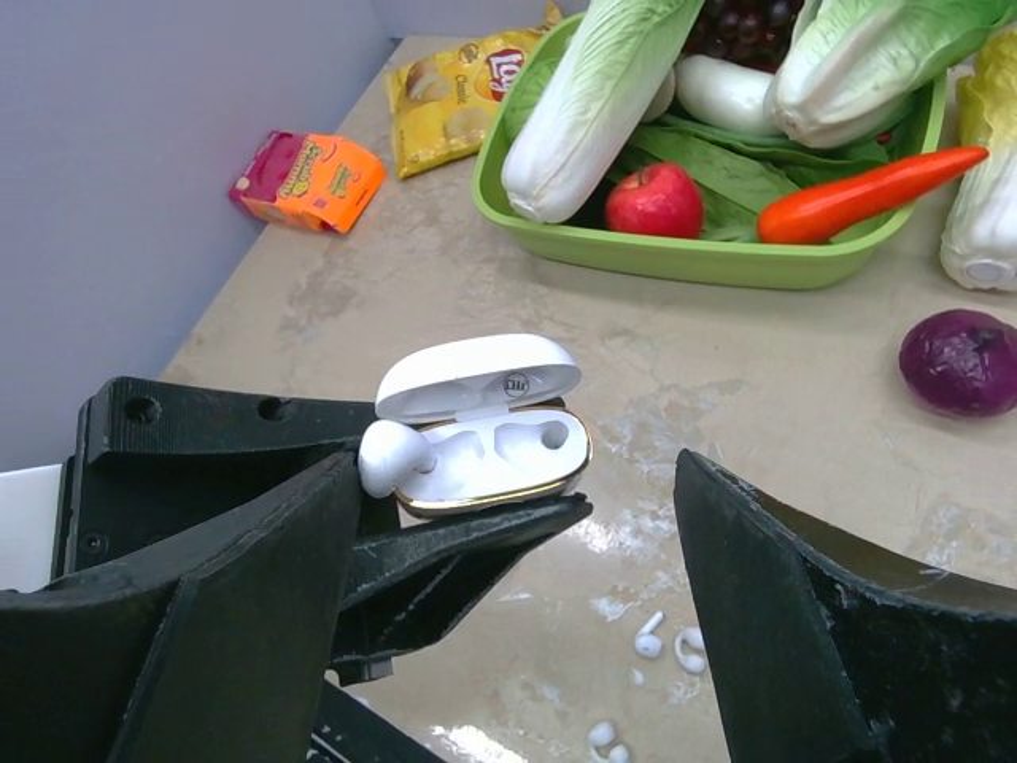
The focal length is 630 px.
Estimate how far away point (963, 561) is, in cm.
38.7
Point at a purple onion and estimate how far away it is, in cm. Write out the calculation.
Location: (958, 356)
Edge pixels: (957, 310), (957, 415)
Size in the image = 415 - 310 = 105 px
Real size: about 6.9 cm
Depth = focal length * real size / size in the image = 630 * 6.9 / 105 = 41.4 cm
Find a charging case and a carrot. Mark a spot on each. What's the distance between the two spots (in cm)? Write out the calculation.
Charging case: pixel (471, 396), depth: about 16.2 cm
Carrot: pixel (811, 215), depth: about 43.8 cm
Offset across the image: about 25.1 cm
Depth offset = 43.8 - 16.2 = 27.6 cm
Straight-line distance = sqrt(offset across the image^2 + depth offset^2) = sqrt(25.1^2 + 27.6^2) = 37.3 cm
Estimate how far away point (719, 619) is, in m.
0.114
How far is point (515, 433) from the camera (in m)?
0.166
